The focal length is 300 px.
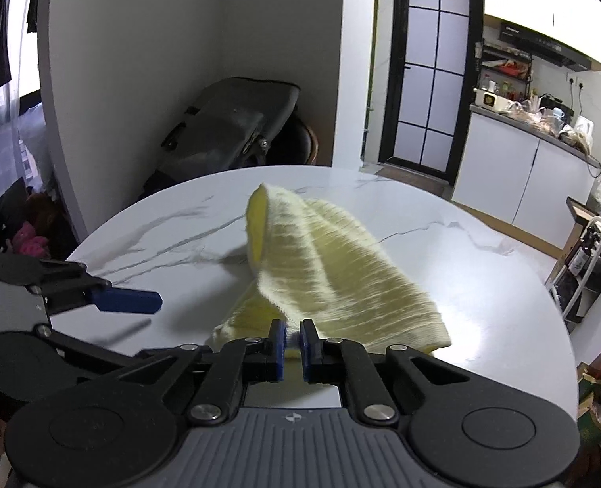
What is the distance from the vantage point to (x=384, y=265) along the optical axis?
0.213 m

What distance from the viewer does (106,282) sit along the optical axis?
17.5 cm

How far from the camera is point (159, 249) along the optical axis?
0.960ft

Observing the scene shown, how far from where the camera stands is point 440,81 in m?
1.920

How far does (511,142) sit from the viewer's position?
1.412 m

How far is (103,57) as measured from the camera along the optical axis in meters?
0.555

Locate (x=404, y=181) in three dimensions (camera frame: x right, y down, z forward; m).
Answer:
(0.854, -0.515, 2.275)

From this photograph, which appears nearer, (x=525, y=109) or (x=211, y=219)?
(x=211, y=219)

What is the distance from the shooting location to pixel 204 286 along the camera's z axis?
0.251 m

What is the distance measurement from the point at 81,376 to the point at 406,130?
8.697 feet

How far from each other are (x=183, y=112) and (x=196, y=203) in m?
0.672

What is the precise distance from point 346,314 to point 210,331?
102 mm

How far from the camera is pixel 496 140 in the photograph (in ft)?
4.828

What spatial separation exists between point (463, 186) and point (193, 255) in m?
1.956

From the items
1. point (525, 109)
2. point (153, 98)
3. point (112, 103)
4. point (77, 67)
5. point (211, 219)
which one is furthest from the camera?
point (525, 109)

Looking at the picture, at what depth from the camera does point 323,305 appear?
0.201 metres

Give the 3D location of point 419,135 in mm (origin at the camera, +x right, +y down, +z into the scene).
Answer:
(1015, -937, 2260)

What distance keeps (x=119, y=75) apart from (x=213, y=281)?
779 millimetres

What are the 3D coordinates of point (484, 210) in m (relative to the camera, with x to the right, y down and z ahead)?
(1.272, -0.243, 1.748)

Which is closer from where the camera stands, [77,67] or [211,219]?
[211,219]

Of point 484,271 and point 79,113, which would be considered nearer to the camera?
point 484,271

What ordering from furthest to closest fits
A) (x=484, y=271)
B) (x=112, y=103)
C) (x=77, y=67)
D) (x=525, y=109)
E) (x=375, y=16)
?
(x=375, y=16), (x=525, y=109), (x=112, y=103), (x=77, y=67), (x=484, y=271)

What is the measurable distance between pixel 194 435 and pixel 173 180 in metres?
0.822
